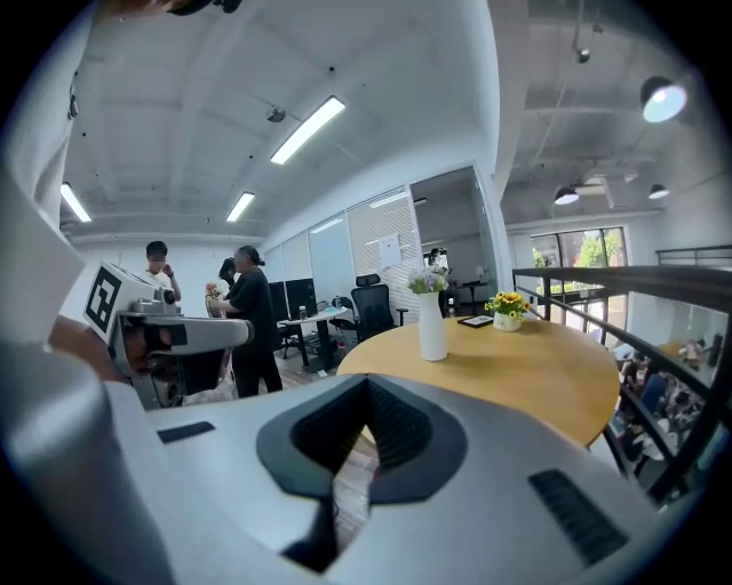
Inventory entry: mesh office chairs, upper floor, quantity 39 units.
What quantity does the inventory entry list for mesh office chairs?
39 units

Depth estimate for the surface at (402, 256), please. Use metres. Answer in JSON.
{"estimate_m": 2.18}

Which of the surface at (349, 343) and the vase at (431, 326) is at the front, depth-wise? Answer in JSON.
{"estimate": "vase at (431, 326)"}

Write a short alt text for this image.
Fisheye view past a gripper of an office with flowers on a round wooden table.

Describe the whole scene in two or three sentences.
A grey gripper with dark jaws fills the bottom of a fisheye view, with a round wooden table just beyond it holding a tall white vase of flowers and a small pot of yellow flowers. To the left, people stand near desks with monitors and black office chairs, in front of glass partitions. On the right, a dark railing overlooks a lower level where more people are gathered near a large window.

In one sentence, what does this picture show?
A wide-angle view from a gripper shows an office area with a round wooden table holding flowers, a few people standing to the left, and a railing overlooking a lower floor on the right.

